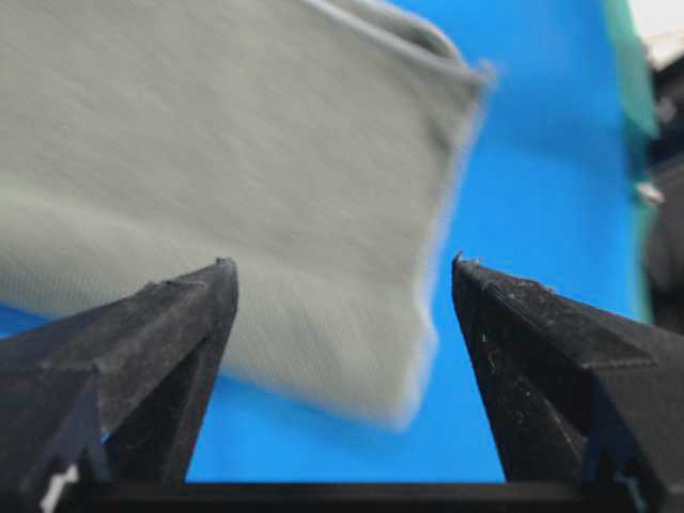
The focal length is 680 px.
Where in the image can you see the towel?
(226, 159)

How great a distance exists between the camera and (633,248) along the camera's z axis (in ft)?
1.308

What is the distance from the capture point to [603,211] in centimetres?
39.8

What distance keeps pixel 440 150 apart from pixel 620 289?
0.131 m

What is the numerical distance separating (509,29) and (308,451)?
0.276m

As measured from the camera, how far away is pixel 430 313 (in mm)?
351

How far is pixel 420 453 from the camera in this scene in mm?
332

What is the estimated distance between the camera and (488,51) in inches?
15.95

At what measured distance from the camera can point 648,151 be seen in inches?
16.61

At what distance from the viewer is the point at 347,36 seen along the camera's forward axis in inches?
14.60

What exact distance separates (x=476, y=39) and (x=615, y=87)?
98mm

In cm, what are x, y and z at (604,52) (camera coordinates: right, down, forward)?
(17.5, -12.7, 43.2)

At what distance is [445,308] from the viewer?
0.355m

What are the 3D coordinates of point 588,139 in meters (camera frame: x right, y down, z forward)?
(0.156, -0.068, 0.409)

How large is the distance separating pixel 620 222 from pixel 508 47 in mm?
124
